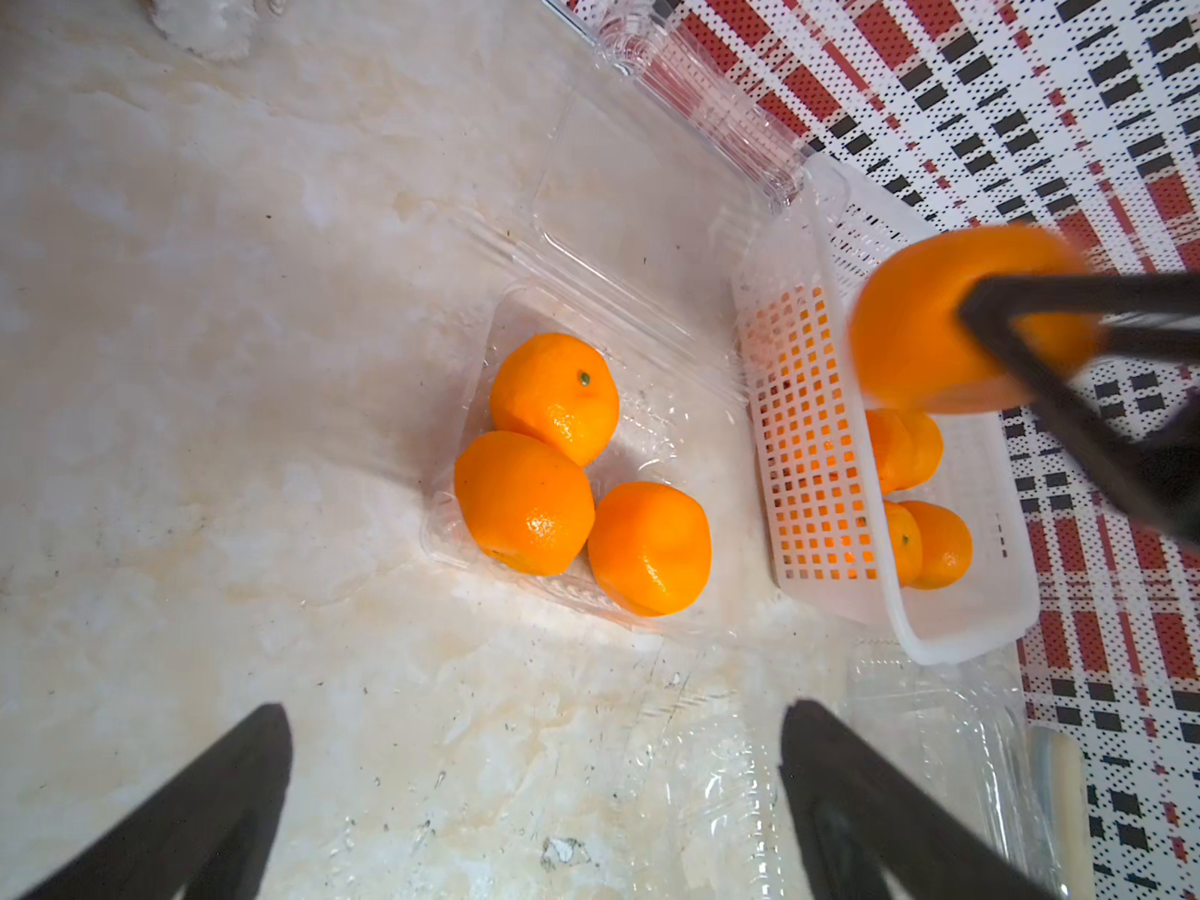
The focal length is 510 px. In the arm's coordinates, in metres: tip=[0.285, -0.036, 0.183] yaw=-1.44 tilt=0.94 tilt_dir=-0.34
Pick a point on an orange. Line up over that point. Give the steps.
Orange: at (524, 492)
Spot straight below the gripper: (342, 672)
Error right in the image ≈ 0.059 m
Error up in the image ≈ 0.073 m
Image right, in the arm's axes = (cos(yaw), sin(yaw)) = (cos(-1.44), sin(-1.44)) = (0.130, -0.991)
Image up, in the arm's axes = (-sin(yaw), cos(yaw)) = (0.991, 0.130)
Move = error right × image right + error up × image up = 0.059 × (0.130, -0.991) + 0.073 × (0.991, 0.130) = (0.080, -0.049) m
Goal = tip + move = (0.285, -0.036) + (0.080, -0.049) = (0.365, -0.085) m
Distance to move = √(0.080² + (-0.049)²) = 0.094 m
Lined up before moving (within 0.02 m)? 0.094 ≥ 0.02, so no
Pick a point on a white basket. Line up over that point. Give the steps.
White basket: at (814, 448)
Spot straight below the gripper: (342, 672)
Error right in the image ≈ 0.301 m
Error up in the image ≈ 0.132 m
Image right, in the arm's axes = (cos(yaw), sin(yaw)) = (cos(-1.44), sin(-1.44)) = (0.130, -0.991)
Image up, in the arm's axes = (-sin(yaw), cos(yaw)) = (0.991, 0.130)
Move = error right × image right + error up × image up = 0.301 × (0.130, -0.991) + 0.132 × (0.991, 0.130) = (0.170, -0.281) m
Goal = tip + move = (0.285, -0.036) + (0.170, -0.281) = (0.455, -0.317) m
Distance to move = √(0.170² + (-0.281)²) = 0.328 m
Lined up before moving (within 0.02 m)? 0.328 ≥ 0.02, so no
